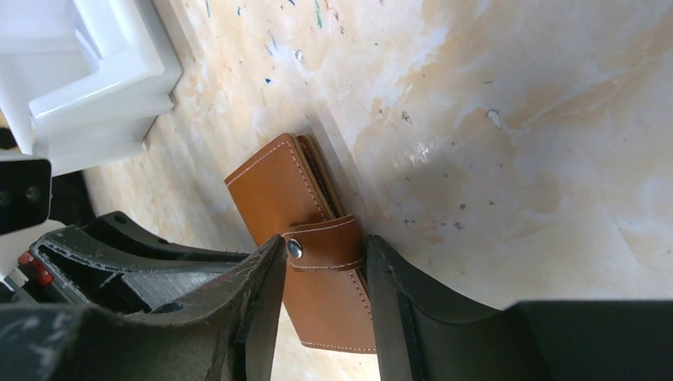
What's the distance to the spot at pixel (244, 121) from the camera position (m)? Estimated at 0.189 meters.
Say whether the spot at pixel (432, 262) is located less than 0.07 meters from the camera that shot this. Yes or no? No
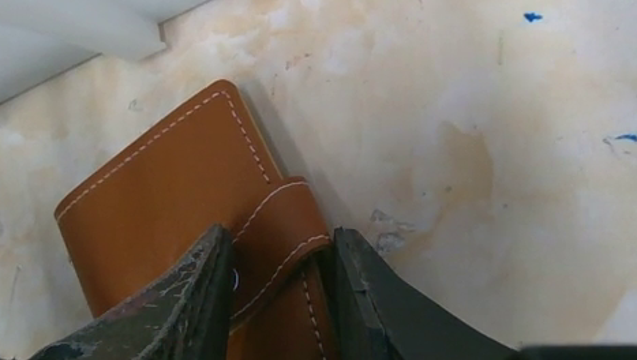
What's the distance to the spot at pixel (362, 134) from the camera position (m)? Estimated at 0.154 meters.
Say whether the spot at pixel (8, 326) is located less than 0.3 meters from the camera that shot this. Yes or no? Yes
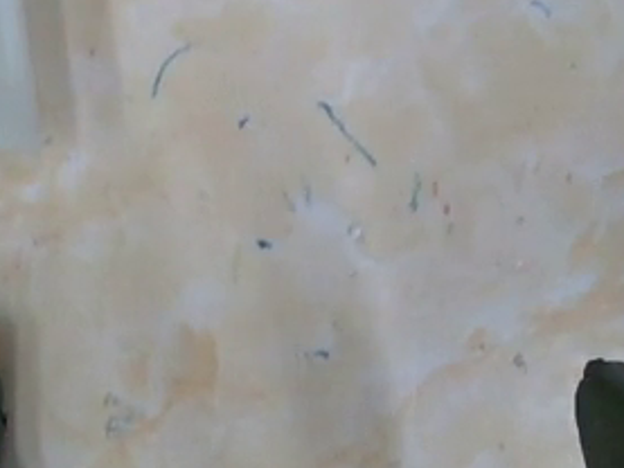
What's the distance to the spot at pixel (483, 221) from the camera position (m)? Estimated at 0.270 meters.
Say whether the spot at pixel (381, 275) is located less than 0.1 meters from the camera that shot this. Yes or no? No
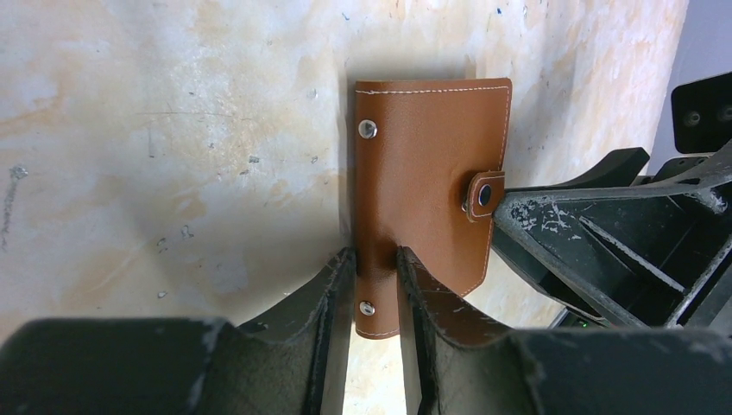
What's the distance to the spot at pixel (626, 214) from the camera position (m)? Estimated at 0.156 meters.
Say whether the spot at pixel (499, 220) is located less than 0.3 meters from the camera that shot this. Yes or no? Yes
